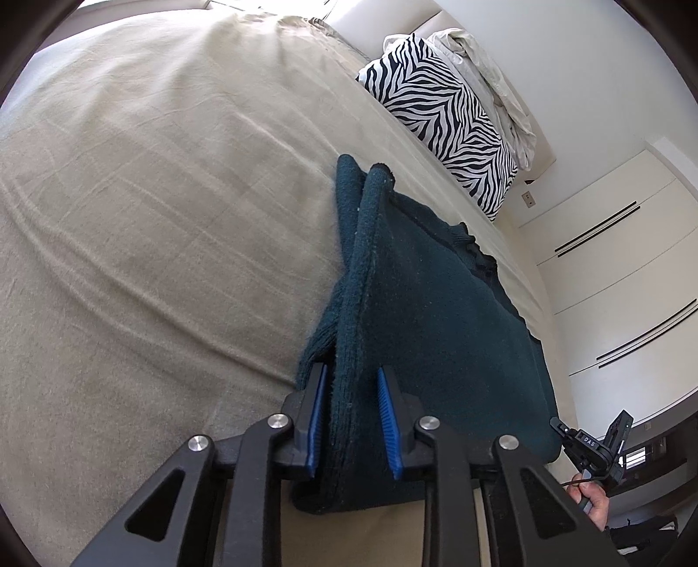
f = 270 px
Prompt: What's the distance between the point at (x=195, y=452) and the point at (x=347, y=497) in cm?
Response: 6.7 centimeters

Prompt: Now find how far the point at (x=530, y=209) is from the point at (x=449, y=236). [cm]
Response: 224.6 centimeters

Prompt: From the camera, how far is the point at (x=282, y=184) in cm?
Response: 15.0 centimeters

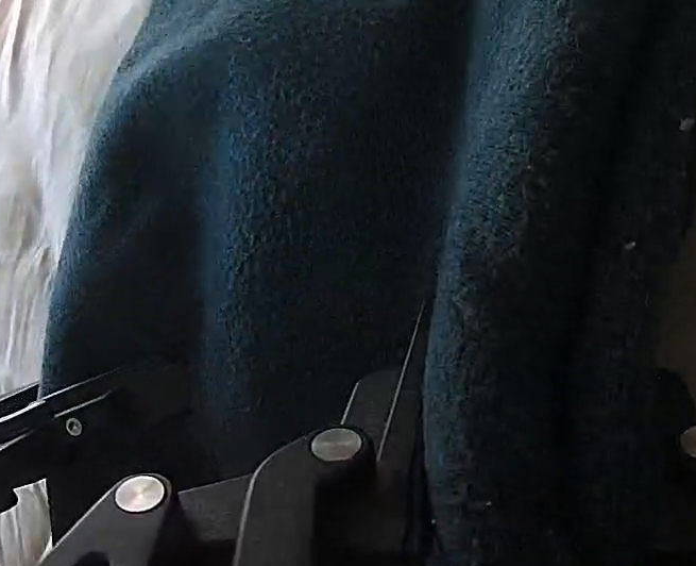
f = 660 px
Prompt: What's the distance between the point at (x=617, y=527) and the point at (x=265, y=47) in cm?
Response: 14.7 centimeters

Prompt: Now find how far the point at (x=346, y=130) is from the point at (x=73, y=93). [cm]
Response: 38.2 centimeters

Prompt: From the camera, how far is the point at (x=268, y=262) in cm?
Response: 15.8 centimeters

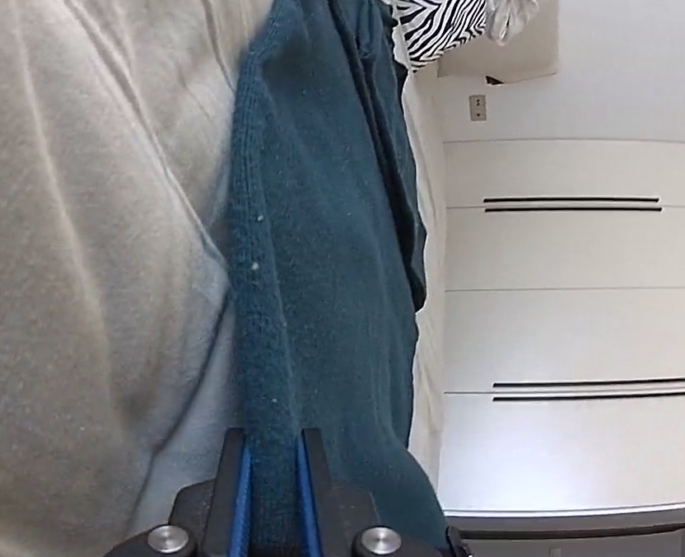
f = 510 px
Prompt: What's the distance between the point at (x=455, y=337) and the point at (x=72, y=489) in cm?
Response: 213.3 centimeters

Prompt: Now find how far the point at (x=618, y=494) is from the point at (x=53, y=105). [cm]
Response: 218.4 centimeters

Prompt: From the camera, how far is the point at (x=561, y=349) in cm?
Response: 201.1 centimeters

